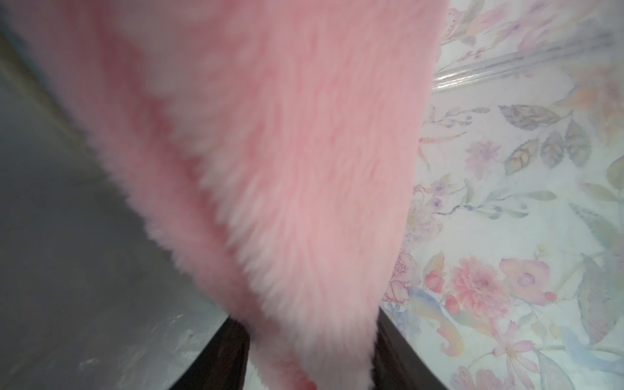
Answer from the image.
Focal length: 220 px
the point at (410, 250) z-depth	53 cm
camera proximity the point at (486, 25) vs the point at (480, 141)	the point at (486, 25)
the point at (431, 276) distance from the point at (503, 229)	19 cm
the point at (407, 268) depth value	52 cm
